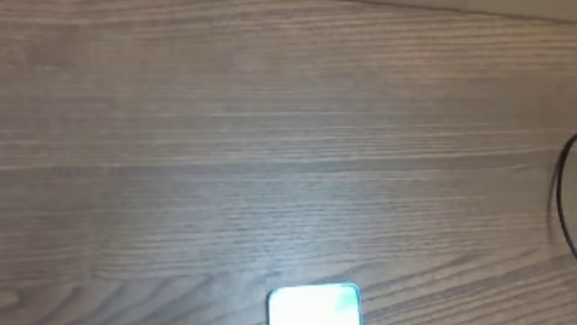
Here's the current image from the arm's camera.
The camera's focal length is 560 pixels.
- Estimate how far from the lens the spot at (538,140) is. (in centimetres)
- 56.0 cm
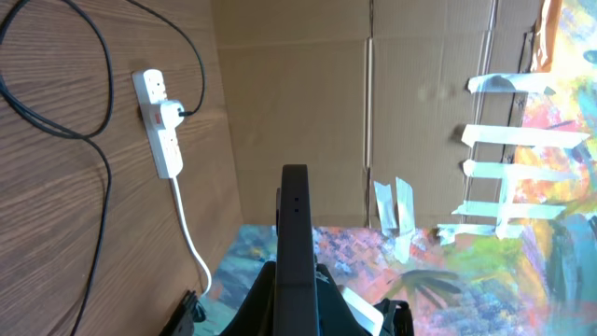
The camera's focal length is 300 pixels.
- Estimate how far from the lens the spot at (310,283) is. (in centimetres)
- 6.9 cm
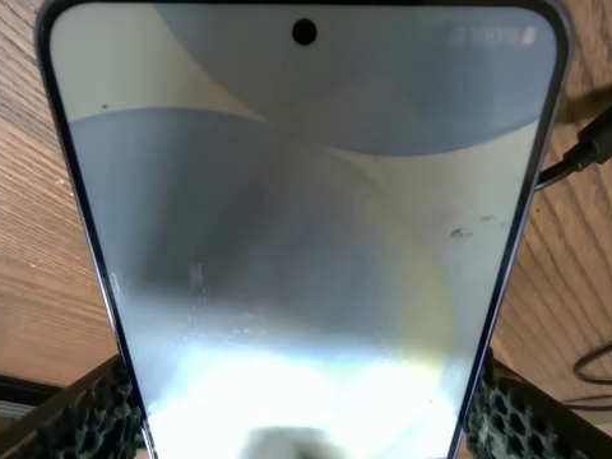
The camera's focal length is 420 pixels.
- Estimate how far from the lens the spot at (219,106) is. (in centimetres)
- 6.2 cm
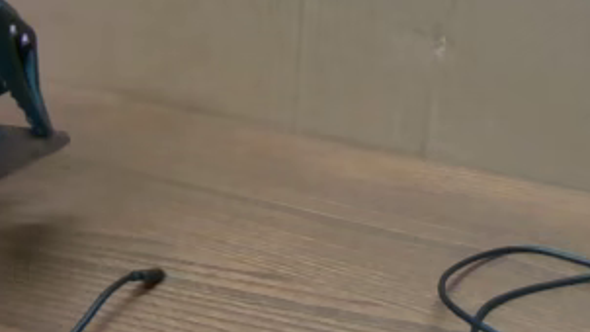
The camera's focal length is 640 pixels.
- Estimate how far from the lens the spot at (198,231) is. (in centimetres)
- 51.0 cm
